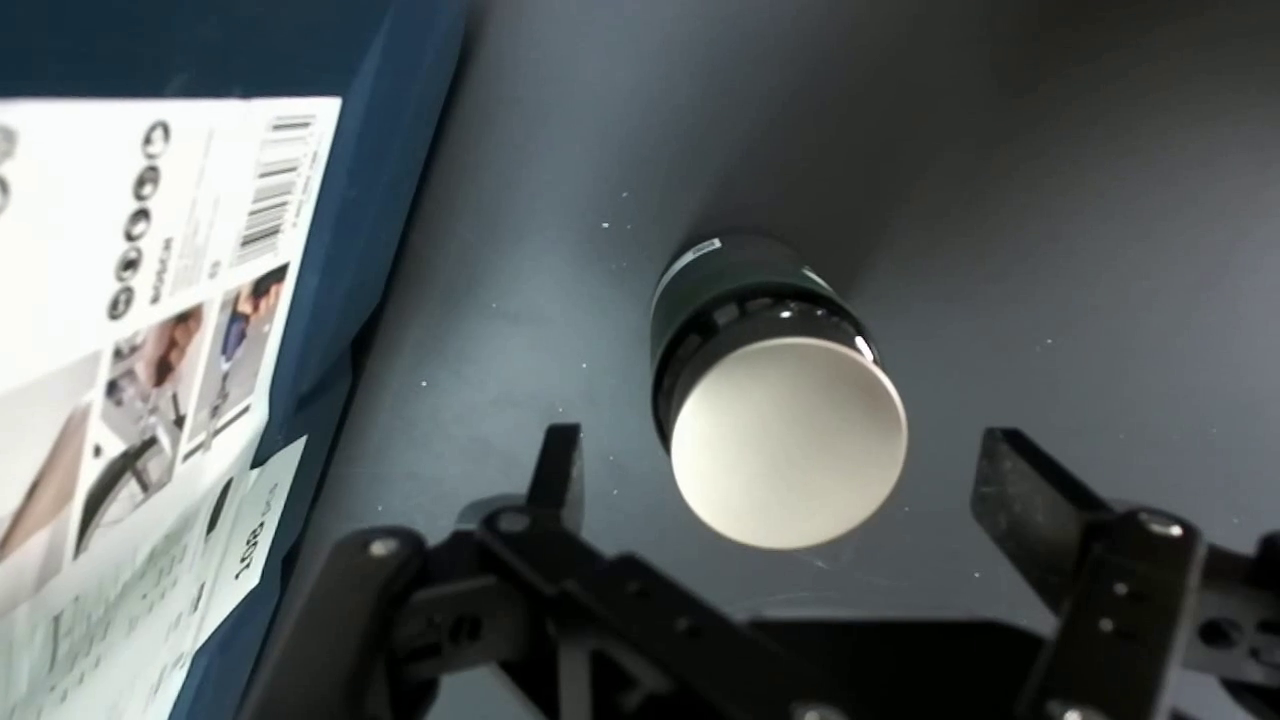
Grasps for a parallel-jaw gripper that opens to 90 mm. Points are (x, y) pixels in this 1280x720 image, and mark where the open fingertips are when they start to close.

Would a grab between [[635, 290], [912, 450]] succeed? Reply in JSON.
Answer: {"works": true}

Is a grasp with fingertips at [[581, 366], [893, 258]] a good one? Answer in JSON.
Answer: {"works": false, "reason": "slips"}

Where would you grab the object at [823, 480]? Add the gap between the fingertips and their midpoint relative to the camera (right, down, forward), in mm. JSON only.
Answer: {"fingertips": [[615, 442], [915, 334]], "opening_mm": 82, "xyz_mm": [31, 7, 192]}

